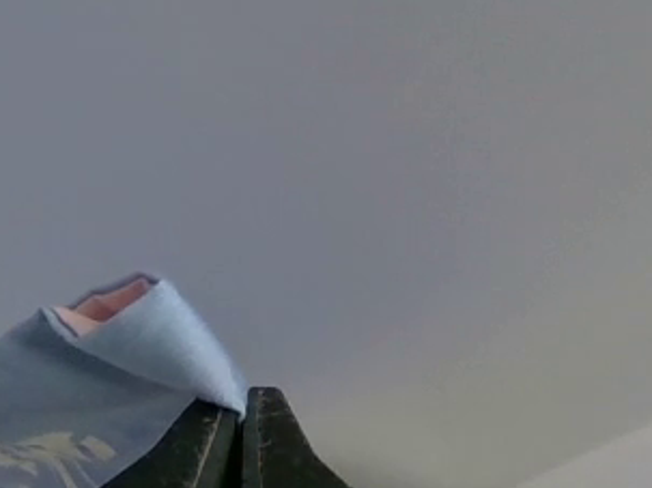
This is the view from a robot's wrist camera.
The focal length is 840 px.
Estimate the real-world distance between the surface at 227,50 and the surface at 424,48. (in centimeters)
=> 9.1
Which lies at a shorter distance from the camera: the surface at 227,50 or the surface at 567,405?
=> surface at 227,50
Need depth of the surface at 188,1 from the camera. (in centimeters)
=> 30.9
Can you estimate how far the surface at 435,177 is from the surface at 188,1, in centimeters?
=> 19.7
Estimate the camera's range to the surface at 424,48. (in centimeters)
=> 37.4
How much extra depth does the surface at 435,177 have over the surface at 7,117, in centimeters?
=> 13.9
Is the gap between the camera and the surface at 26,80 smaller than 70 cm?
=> yes
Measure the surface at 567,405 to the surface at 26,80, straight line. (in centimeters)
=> 78.0
